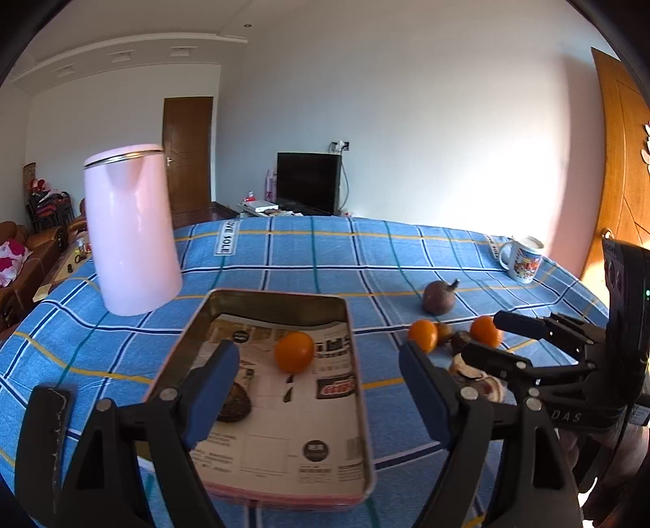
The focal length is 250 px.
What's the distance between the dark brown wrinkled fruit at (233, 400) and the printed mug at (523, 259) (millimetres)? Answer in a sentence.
My estimate is 602 millimeters.

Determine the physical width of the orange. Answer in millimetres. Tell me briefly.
38 millimeters wide.

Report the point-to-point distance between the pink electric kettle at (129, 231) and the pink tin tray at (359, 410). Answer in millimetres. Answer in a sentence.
I'd say 306 millimeters.

